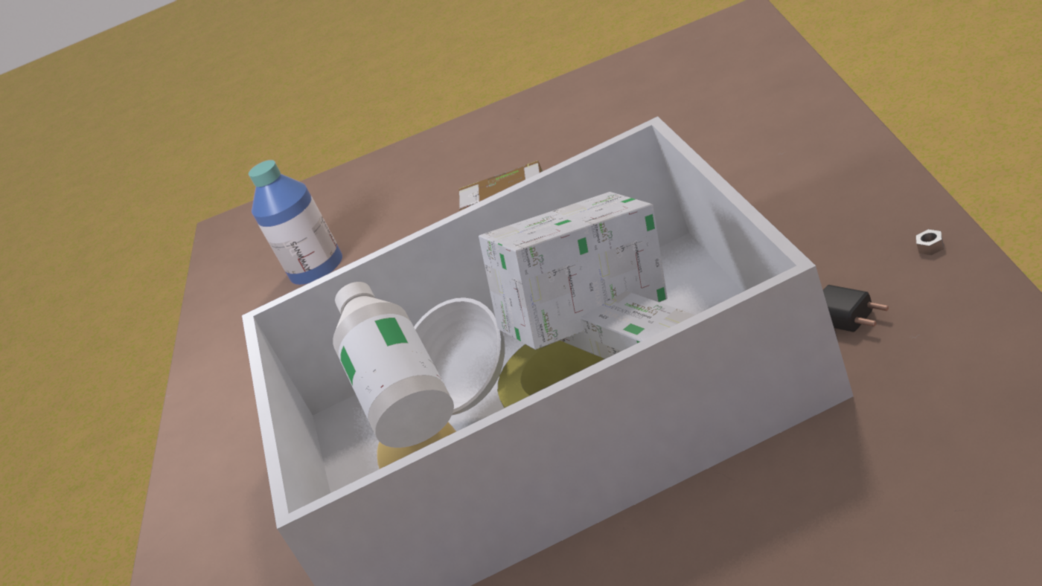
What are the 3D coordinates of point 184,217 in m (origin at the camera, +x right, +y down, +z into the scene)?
(-0.935, -0.210, 3.529)

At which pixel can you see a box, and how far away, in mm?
(571, 265), 951 mm

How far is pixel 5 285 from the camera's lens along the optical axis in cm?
360.2

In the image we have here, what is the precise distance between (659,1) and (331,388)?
262.9 cm

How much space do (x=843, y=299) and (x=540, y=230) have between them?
0.240 metres

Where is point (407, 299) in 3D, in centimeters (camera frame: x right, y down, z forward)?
(-10.0, 0.6, 111.9)

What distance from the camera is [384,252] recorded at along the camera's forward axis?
109.3cm

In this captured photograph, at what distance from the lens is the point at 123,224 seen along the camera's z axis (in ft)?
11.954

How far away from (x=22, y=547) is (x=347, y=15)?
246.3 centimetres

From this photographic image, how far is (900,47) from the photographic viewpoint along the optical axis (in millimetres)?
2840

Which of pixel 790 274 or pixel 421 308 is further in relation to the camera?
pixel 421 308

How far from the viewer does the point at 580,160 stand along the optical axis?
1.101 meters

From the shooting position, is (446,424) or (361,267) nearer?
(446,424)

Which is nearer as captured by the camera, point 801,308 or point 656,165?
point 801,308

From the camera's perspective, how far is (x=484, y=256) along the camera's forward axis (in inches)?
38.69

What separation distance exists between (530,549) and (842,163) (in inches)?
19.56

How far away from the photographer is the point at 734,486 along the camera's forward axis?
2.920 ft

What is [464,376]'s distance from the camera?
1.043 metres
